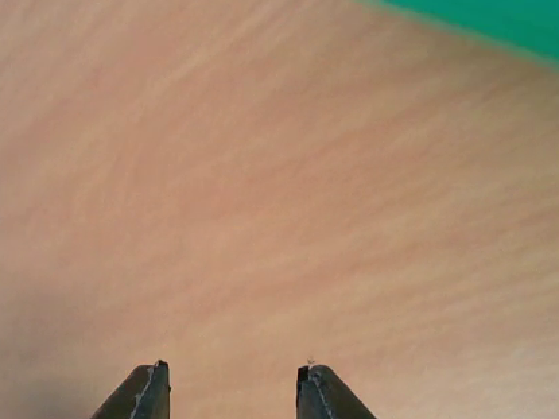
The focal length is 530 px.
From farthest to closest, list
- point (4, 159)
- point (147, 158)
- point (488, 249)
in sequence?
point (4, 159)
point (147, 158)
point (488, 249)

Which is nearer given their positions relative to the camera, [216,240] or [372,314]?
[372,314]

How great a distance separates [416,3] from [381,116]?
0.189 feet

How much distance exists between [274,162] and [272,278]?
2.51 inches

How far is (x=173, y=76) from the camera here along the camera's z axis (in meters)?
0.335

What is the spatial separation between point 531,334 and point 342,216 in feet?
0.313

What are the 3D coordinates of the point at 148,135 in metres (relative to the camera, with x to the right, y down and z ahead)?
(-0.089, -0.050, 0.352)

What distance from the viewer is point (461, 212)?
233 mm

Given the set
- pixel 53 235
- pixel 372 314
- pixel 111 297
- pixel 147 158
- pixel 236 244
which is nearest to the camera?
pixel 372 314

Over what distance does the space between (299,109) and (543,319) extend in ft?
0.481

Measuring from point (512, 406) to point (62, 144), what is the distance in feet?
1.175

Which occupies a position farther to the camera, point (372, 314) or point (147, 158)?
point (147, 158)

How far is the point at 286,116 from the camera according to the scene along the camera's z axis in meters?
0.284

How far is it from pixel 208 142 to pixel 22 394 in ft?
1.091

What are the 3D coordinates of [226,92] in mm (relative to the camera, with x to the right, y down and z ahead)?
(-31, -69, 308)

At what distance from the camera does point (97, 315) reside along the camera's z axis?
1.302ft

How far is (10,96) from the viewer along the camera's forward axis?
1.534 ft

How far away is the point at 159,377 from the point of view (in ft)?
0.291

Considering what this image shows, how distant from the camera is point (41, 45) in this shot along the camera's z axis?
1.413 ft

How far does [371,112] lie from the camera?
0.837 ft

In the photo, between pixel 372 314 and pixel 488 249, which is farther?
pixel 372 314

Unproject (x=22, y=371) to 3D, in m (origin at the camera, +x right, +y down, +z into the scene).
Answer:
(-0.241, 0.152, 0.476)

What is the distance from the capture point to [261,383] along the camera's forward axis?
0.303m
